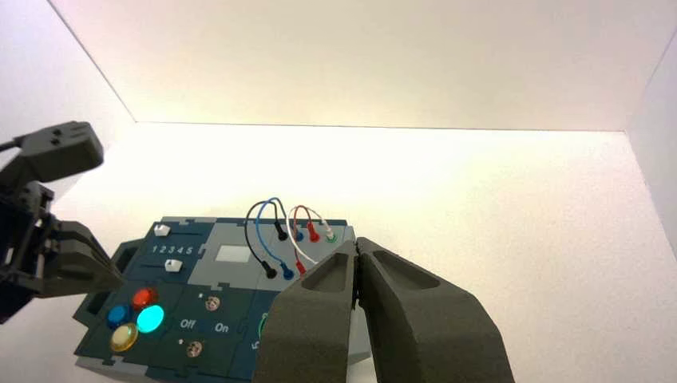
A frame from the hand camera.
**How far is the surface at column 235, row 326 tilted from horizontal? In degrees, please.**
2

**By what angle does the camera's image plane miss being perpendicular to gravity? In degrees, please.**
43

